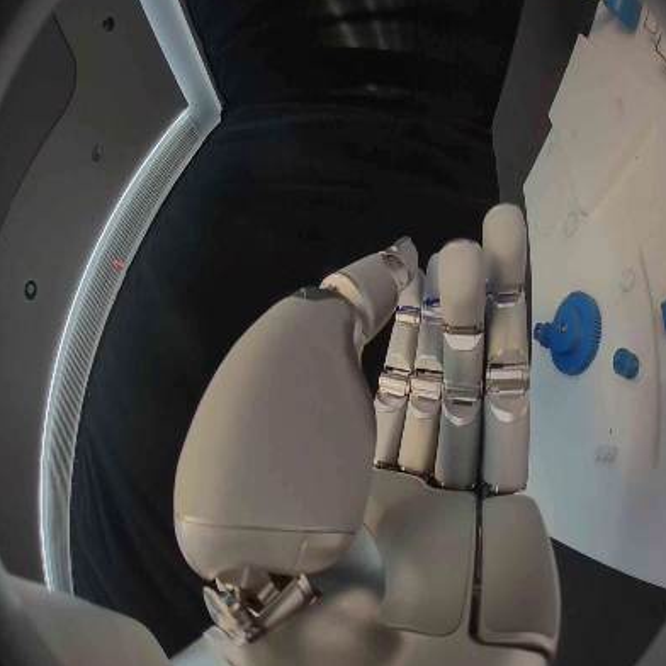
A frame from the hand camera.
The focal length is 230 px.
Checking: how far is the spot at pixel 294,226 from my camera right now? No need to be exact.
~87 cm.
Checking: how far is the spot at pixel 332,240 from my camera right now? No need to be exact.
~83 cm.
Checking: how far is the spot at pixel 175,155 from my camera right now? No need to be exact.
~105 cm.
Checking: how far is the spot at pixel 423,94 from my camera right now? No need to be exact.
~91 cm.
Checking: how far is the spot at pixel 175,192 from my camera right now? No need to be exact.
~105 cm.
